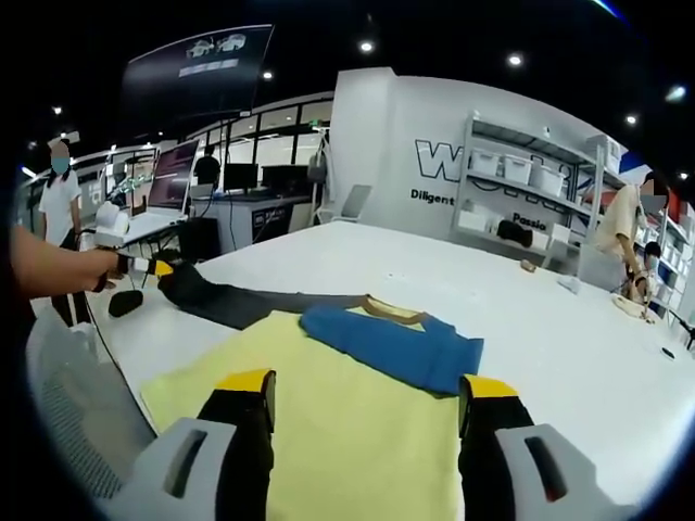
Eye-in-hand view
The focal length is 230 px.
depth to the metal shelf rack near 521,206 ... 2.154 meters
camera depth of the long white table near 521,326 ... 0.413 meters
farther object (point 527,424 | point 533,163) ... Point 533,163
